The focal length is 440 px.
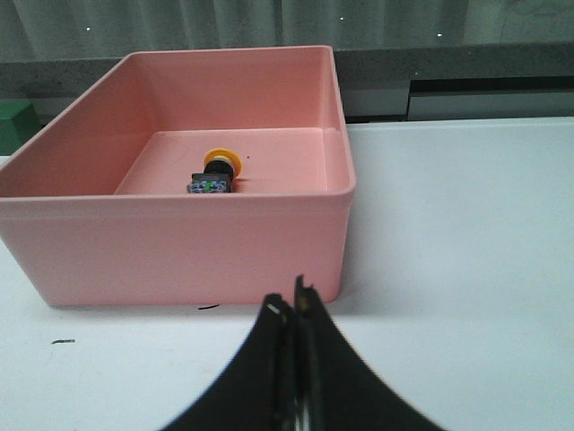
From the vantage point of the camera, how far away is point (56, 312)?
0.33 meters

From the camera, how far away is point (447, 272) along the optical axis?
0.34m

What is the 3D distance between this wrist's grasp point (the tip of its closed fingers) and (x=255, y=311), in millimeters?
205

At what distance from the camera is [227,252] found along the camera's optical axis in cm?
28.7

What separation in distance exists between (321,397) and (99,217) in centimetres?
23.8

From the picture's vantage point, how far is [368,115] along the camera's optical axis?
58.4 centimetres

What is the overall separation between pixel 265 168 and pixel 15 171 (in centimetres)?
24.0

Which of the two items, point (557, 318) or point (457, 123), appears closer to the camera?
point (557, 318)

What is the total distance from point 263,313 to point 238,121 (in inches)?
19.07

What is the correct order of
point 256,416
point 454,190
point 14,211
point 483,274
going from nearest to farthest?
point 256,416, point 14,211, point 483,274, point 454,190

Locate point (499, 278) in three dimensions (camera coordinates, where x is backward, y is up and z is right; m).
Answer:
(-0.335, -0.055, 0.162)

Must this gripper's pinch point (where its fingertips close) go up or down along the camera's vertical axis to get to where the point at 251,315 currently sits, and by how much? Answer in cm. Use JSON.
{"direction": "down", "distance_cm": 4.6}

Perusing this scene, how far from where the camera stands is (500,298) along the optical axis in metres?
0.32

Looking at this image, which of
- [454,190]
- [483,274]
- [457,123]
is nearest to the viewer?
[483,274]

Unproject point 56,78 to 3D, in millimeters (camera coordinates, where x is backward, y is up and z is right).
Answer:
(-555, 157, -284)

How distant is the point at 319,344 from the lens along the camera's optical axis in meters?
0.09

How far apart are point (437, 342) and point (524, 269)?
0.351 feet

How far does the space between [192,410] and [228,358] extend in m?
0.23

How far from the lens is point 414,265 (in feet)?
1.15

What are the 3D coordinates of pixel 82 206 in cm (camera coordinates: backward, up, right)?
(-26.8, -0.1, -12.1)

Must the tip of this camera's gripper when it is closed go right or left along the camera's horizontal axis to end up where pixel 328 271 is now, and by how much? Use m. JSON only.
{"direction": "right", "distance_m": 0.027}

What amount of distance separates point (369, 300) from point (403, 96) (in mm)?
331

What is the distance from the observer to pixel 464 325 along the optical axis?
0.986 feet

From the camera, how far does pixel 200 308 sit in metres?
0.32

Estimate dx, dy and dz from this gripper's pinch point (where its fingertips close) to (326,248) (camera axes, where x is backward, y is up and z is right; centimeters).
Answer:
(-16.6, 0.4, 2.4)

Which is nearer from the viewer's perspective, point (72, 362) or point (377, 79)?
point (72, 362)

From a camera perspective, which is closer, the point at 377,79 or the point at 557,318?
the point at 557,318
